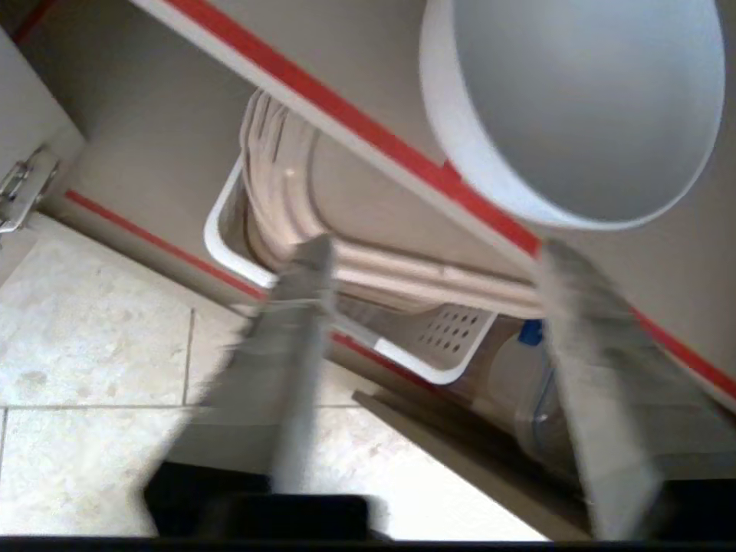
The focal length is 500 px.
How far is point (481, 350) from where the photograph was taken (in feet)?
1.888

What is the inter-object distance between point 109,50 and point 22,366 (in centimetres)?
35.7

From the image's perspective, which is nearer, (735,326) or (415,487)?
(735,326)

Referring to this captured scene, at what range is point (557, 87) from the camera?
18.9 cm

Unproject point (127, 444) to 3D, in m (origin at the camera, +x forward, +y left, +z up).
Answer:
(0.613, 0.289, -0.203)

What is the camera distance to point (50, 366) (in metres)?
0.585

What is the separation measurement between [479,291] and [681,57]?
0.560 feet

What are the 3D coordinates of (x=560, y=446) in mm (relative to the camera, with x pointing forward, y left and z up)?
(479, -189, -168)

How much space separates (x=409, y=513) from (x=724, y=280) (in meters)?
0.609

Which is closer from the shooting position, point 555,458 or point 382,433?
point 555,458

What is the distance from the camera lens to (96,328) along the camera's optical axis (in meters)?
0.600

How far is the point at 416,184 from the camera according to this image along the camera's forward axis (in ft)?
0.673

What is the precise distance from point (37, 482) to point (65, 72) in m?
0.451

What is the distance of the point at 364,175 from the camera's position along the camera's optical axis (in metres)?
0.286

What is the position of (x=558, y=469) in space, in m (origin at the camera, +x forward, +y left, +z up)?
(0.481, -0.189, -0.192)

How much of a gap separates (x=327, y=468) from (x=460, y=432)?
0.232 metres

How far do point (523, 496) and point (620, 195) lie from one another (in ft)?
0.772

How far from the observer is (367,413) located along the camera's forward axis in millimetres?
721

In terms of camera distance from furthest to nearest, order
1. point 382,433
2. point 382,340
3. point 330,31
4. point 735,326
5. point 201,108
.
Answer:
point 382,433
point 201,108
point 382,340
point 735,326
point 330,31

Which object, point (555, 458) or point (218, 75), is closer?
point (555, 458)

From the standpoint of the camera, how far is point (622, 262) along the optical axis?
0.237 meters

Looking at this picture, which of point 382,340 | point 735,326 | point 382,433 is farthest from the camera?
point 382,433

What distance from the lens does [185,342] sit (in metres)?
0.634
